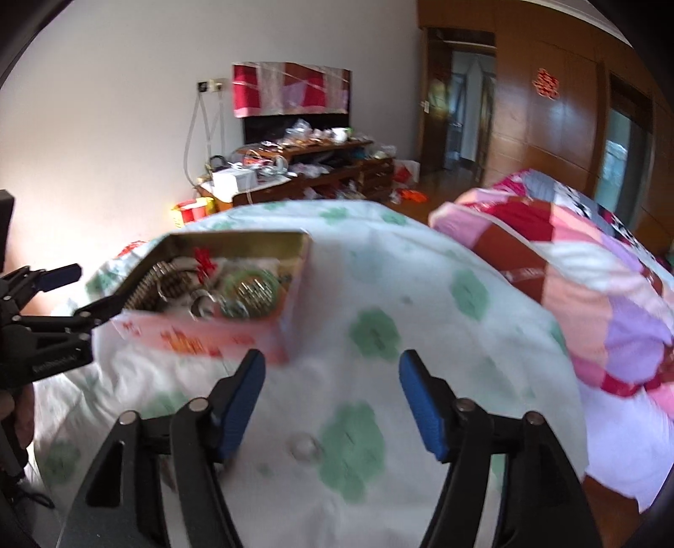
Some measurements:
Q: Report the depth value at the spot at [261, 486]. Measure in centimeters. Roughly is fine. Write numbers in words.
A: twelve centimetres
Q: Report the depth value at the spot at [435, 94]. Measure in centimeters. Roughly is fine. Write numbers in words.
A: two hundred thirty-eight centimetres
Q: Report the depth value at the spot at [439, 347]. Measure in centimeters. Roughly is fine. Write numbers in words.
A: twenty-one centimetres
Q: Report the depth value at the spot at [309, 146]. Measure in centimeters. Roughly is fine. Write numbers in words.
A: one hundred thirty centimetres
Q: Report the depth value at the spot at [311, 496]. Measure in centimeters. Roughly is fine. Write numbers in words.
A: twelve centimetres
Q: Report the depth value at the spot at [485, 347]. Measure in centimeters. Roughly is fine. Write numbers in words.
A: twenty centimetres
